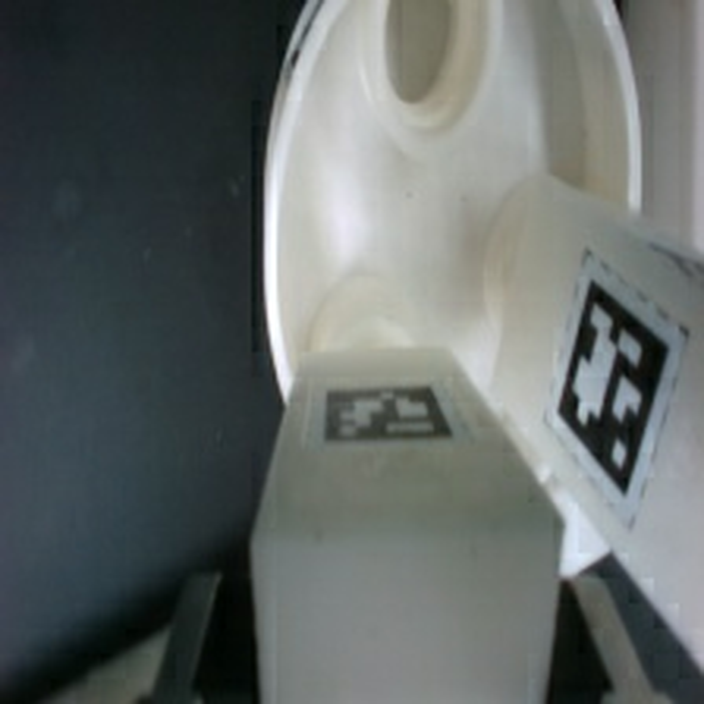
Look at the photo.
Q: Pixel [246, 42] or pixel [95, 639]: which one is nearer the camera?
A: pixel [246, 42]
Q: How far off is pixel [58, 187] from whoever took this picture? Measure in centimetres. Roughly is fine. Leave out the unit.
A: 14
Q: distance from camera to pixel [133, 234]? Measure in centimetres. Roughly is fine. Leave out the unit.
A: 15
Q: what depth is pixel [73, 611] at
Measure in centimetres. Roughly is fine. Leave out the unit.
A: 17
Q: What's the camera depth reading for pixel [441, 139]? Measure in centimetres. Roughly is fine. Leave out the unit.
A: 15
